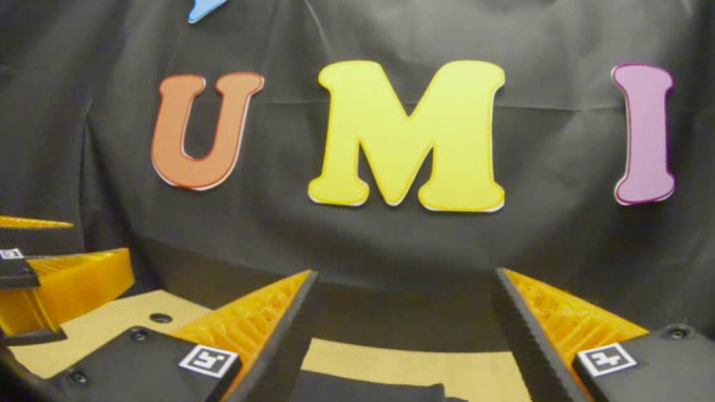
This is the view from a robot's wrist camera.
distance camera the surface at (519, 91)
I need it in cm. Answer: Close to 52.8 cm.
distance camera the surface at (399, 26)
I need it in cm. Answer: Close to 58.4 cm.
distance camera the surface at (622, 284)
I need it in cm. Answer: Close to 51.3 cm.
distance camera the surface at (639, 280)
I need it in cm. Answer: Close to 50.2 cm.
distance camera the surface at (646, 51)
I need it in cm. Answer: Close to 44.1 cm.
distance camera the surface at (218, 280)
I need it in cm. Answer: Close to 70.0 cm.
